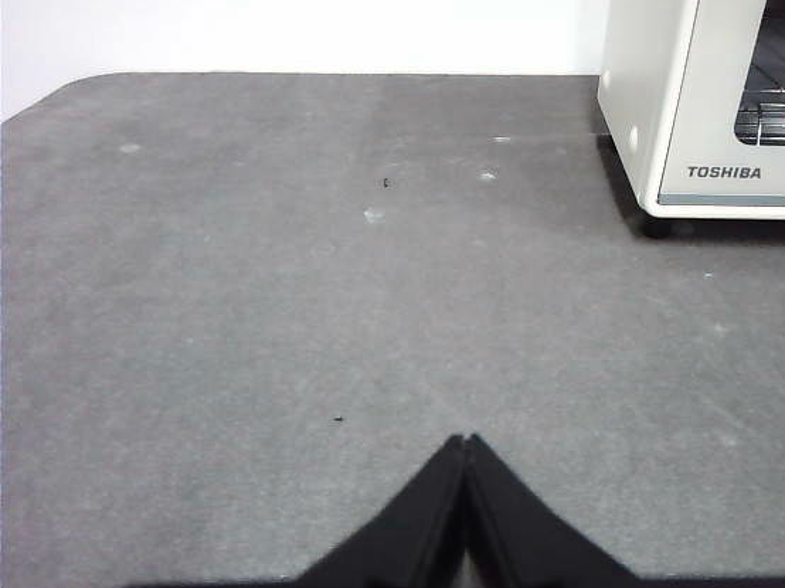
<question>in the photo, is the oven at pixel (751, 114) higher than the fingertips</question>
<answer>Yes</answer>
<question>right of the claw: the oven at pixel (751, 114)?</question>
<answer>Yes</answer>
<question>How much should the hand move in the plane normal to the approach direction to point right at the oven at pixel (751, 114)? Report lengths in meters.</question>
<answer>0.152 right / 0.057 up</answer>
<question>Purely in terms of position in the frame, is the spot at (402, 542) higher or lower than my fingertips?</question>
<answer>Lower</answer>
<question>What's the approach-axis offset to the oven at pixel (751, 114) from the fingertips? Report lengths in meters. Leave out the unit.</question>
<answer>0.258</answer>
